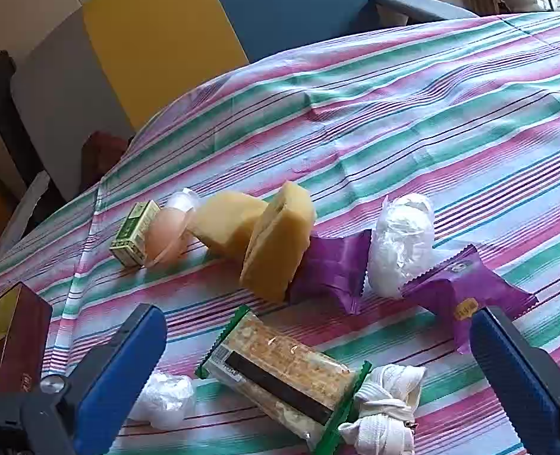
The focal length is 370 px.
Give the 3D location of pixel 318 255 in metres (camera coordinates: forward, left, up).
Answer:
(0.238, -0.025, -0.019)

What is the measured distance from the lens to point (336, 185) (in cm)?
33.2

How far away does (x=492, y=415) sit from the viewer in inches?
5.89

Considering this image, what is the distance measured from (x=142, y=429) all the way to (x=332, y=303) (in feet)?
0.579

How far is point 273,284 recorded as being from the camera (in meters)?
0.247

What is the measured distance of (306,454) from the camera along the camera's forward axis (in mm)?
182

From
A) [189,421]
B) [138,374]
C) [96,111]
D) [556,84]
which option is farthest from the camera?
[96,111]

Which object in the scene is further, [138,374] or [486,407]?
[486,407]

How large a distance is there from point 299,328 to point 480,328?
162 millimetres

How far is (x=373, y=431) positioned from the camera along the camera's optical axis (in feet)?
0.503

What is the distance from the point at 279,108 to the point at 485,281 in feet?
1.118

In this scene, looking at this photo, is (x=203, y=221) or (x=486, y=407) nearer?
(x=486, y=407)

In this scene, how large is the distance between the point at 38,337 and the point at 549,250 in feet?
1.645

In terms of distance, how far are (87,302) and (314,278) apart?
284 mm

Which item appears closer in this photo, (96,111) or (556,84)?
(556,84)

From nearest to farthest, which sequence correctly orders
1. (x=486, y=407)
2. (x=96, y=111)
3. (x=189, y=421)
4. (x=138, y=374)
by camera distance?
(x=138, y=374) < (x=486, y=407) < (x=189, y=421) < (x=96, y=111)

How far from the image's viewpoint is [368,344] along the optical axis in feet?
0.711

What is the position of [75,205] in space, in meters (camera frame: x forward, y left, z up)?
(0.562, 0.357, 0.032)

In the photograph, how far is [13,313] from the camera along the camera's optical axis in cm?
32.7

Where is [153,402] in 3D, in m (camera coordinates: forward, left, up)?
(0.215, 0.087, -0.117)

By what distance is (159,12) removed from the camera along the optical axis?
0.821 meters

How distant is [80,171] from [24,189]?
2.064ft

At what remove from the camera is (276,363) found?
0.689 ft
